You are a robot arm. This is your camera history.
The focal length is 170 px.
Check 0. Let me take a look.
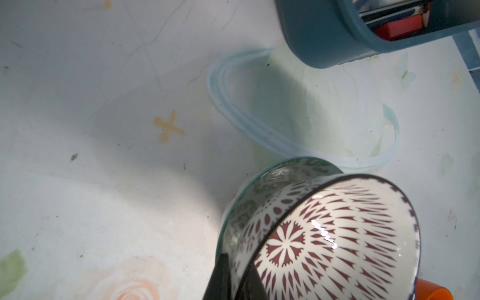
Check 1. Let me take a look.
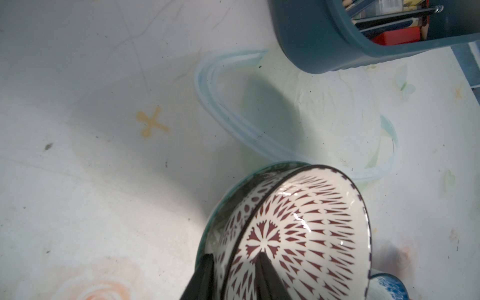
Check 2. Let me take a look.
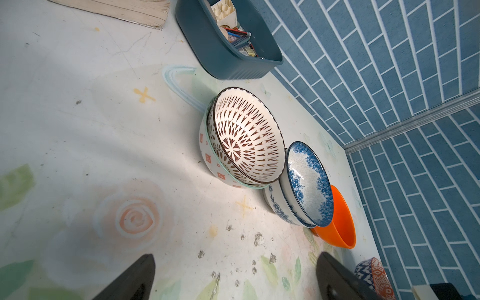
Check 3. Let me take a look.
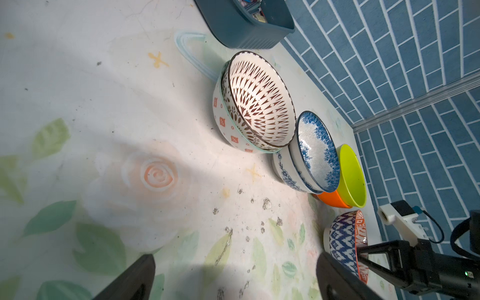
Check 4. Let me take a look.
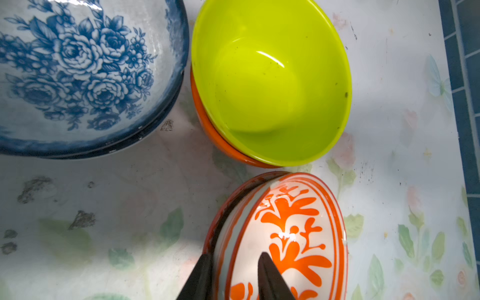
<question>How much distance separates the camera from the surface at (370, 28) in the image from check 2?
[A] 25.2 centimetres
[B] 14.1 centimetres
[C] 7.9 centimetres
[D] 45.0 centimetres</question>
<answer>[D]</answer>
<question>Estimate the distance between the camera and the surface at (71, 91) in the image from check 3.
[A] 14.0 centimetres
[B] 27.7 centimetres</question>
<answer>[A]</answer>
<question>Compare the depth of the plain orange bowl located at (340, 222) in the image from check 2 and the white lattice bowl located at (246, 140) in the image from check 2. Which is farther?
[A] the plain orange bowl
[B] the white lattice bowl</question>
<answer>[A]</answer>
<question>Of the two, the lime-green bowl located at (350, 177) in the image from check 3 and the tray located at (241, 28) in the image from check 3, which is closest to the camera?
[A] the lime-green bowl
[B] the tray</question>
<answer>[B]</answer>
